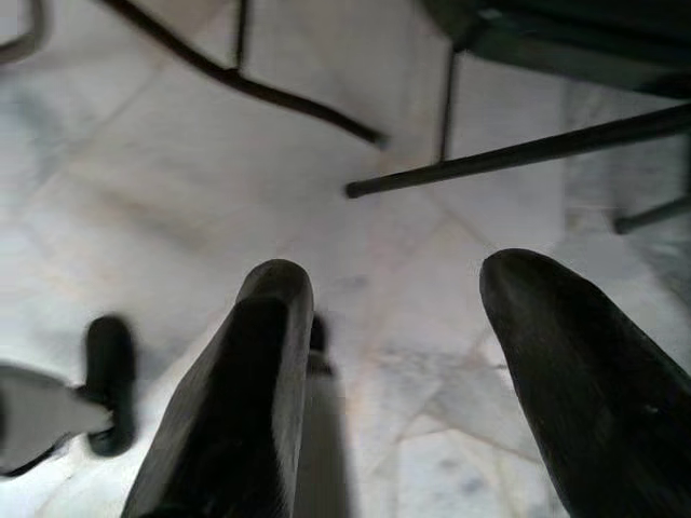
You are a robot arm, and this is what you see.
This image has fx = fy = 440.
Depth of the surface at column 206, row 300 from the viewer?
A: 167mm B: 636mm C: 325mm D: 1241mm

B

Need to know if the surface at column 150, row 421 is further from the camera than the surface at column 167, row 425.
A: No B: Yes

B

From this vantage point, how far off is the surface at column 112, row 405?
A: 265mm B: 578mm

B

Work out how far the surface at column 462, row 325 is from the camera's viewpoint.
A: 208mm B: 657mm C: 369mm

B

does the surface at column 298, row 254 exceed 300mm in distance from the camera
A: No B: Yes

B

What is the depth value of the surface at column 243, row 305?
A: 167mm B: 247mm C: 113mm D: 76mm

D

